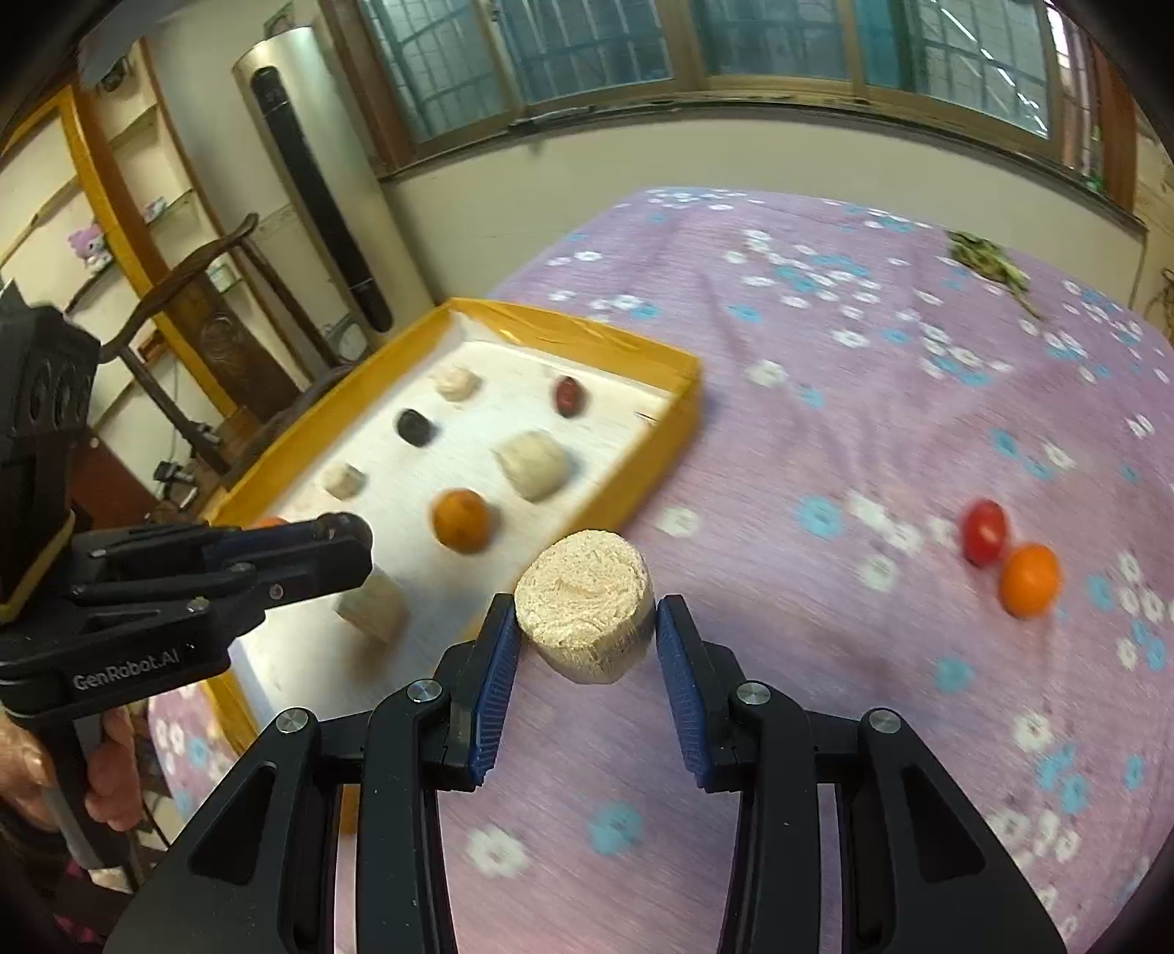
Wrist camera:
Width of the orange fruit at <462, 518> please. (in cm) 3.1 cm
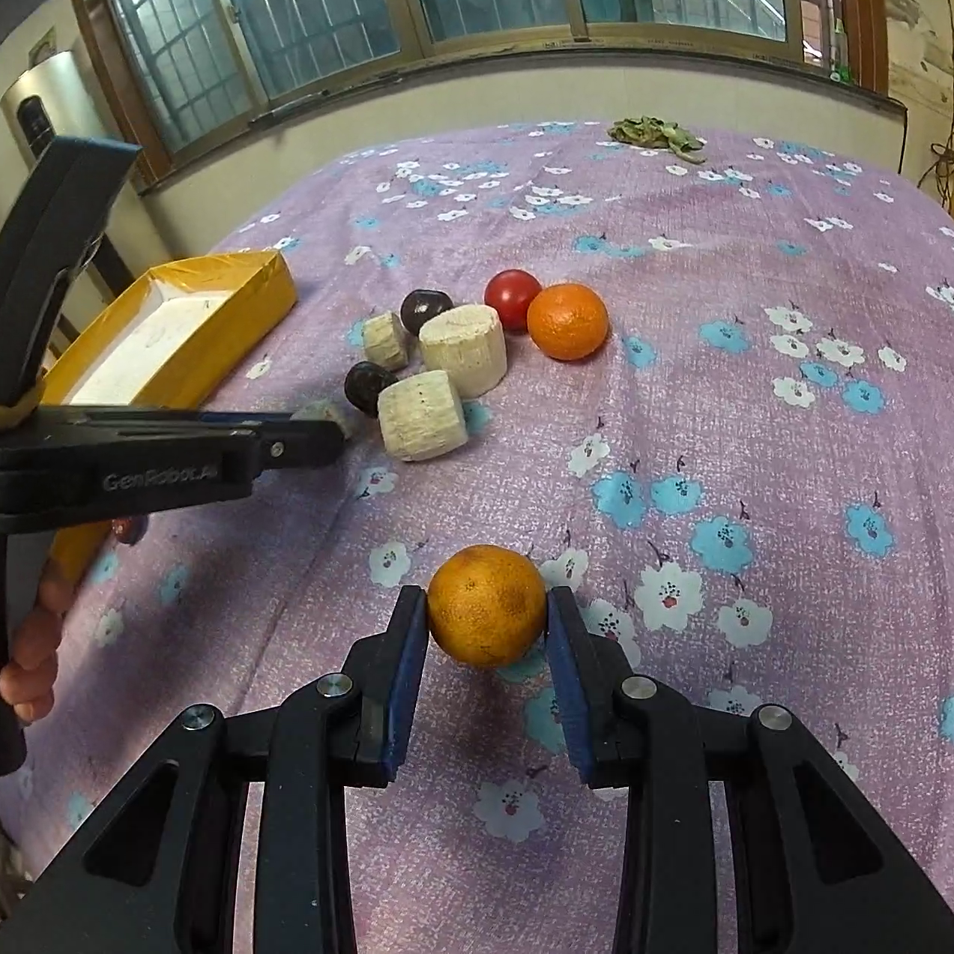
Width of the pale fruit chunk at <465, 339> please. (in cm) 3.4 cm
